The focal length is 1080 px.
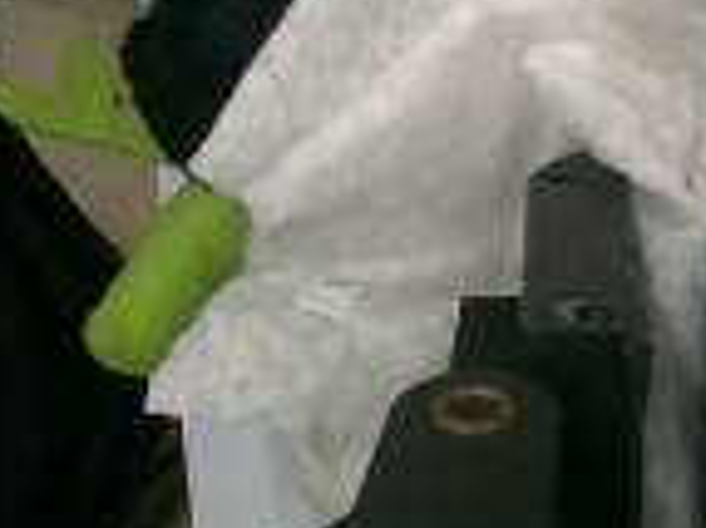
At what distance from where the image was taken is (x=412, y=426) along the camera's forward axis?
7.1 centimetres

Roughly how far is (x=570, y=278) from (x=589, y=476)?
15 millimetres

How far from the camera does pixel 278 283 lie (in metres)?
0.130

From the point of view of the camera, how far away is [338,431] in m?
0.127

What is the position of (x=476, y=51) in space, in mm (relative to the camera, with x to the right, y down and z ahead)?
(12, -20, 101)

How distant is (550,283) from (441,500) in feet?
0.075

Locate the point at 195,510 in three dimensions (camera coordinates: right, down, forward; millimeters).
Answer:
(-29, 48, 226)

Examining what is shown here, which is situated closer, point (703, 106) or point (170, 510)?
point (703, 106)

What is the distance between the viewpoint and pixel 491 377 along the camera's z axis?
74 mm

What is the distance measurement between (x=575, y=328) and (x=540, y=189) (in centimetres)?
2.4

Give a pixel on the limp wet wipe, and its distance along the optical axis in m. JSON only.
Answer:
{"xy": [664, 37], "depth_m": 0.092}

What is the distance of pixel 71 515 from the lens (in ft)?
1.142

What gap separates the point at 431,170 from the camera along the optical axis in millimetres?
111

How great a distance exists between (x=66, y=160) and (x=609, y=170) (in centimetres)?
30.7

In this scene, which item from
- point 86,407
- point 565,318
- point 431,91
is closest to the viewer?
point 565,318

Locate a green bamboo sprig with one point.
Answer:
[145,273]

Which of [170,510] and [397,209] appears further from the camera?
[170,510]

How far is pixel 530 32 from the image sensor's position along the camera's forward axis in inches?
3.91

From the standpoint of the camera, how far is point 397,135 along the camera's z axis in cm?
10.7
